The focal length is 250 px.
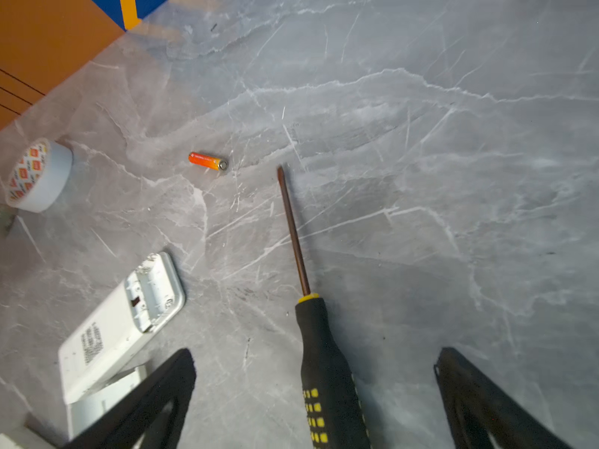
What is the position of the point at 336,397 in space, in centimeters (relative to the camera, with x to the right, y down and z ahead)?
(1.8, 7.8, 12.3)

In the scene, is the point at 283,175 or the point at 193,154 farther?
the point at 193,154

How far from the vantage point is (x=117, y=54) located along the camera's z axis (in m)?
0.398

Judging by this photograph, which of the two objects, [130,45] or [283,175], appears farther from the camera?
[130,45]

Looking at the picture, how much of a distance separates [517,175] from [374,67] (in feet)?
0.413

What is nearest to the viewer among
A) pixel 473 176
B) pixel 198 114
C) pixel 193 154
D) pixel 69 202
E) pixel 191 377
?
pixel 191 377

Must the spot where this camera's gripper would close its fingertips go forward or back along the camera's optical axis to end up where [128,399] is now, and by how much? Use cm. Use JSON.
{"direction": "back", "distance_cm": 2.2}

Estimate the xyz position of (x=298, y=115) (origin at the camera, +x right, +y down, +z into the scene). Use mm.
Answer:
(0, -88, 214)

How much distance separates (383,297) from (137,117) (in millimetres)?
348

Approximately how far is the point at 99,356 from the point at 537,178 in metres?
0.329

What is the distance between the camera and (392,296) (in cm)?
14.7

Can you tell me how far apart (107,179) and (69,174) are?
9.2cm

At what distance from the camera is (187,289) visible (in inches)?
8.54

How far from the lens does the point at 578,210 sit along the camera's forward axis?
119 mm

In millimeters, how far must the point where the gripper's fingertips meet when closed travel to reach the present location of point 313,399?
45

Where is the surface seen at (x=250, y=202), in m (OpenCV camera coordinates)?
(-0.040, -0.018, 0.211)

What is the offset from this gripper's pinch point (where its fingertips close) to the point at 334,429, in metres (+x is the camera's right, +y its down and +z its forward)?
(0.012, 0.040, 0.022)

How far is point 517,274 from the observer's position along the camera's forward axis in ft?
0.407

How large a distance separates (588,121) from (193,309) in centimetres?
28.0

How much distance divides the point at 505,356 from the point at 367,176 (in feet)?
0.391

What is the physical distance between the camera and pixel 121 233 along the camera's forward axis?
0.895 feet

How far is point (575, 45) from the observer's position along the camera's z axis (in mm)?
137

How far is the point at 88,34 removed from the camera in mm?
404

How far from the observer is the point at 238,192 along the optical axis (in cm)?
22.0

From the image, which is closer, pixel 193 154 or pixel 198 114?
pixel 193 154

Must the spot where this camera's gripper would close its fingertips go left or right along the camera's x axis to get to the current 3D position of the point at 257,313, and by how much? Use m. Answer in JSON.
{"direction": "left", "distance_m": 0.034}

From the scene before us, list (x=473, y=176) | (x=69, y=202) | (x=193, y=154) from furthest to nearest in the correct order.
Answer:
(x=69, y=202)
(x=193, y=154)
(x=473, y=176)
